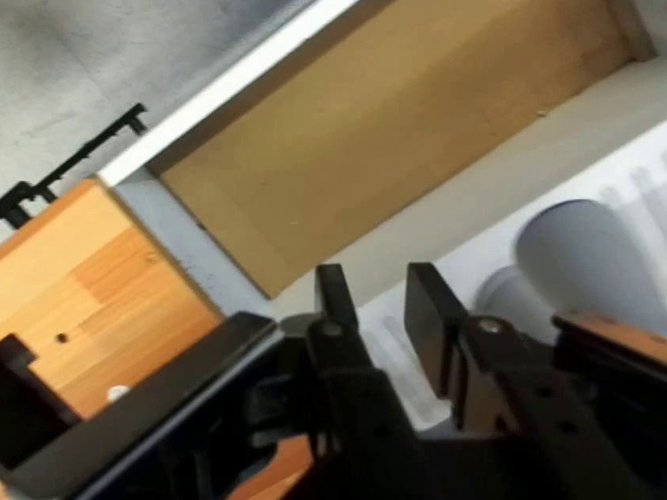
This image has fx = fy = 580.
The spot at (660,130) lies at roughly 332 mm from the camera.
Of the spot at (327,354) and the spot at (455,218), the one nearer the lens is the spot at (327,354).
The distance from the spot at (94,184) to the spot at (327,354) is 259 mm.
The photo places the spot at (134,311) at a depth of 359 mm.
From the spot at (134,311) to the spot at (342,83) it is 204 mm.
